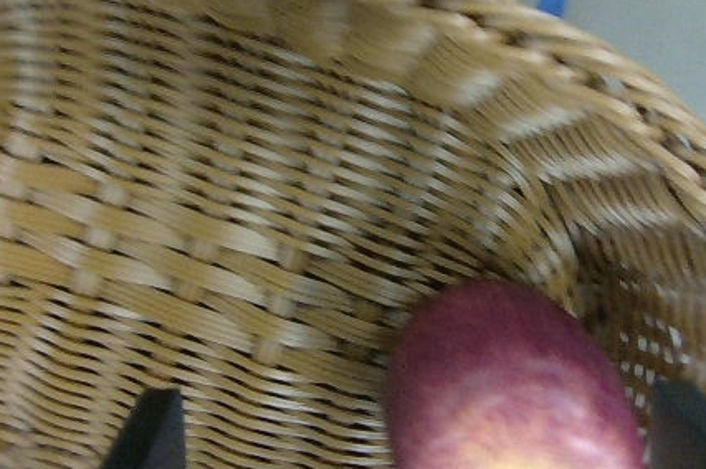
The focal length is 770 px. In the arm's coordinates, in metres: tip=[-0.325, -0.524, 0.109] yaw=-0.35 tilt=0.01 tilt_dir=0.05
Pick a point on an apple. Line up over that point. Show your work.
Apple: at (511, 426)
Spot straight below the gripper: (388, 262)
Gap right in the image: about 0.031 m
Gap up in the image: about -0.033 m
Image right, in the arm's axes = (cos(yaw), sin(yaw)) = (cos(-0.35), sin(-0.35)) = (0.939, -0.343)
Image up, in the arm's axes = (-sin(yaw), cos(yaw)) = (0.343, 0.939)
Move = gap right * image right + gap up * image up = 0.031 * (0.939, -0.343) + (-0.033) * (0.343, 0.939) = (0.018, -0.042) m
New position = tip + move = (-0.325, -0.524) + (0.018, -0.042) = (-0.307, -0.566) m
Length of the move = sqrt(0.018^2 + (-0.042)^2) = 0.046 m
Lined up before the move (within 0.02 m)? 0.046 >= 0.02, so no
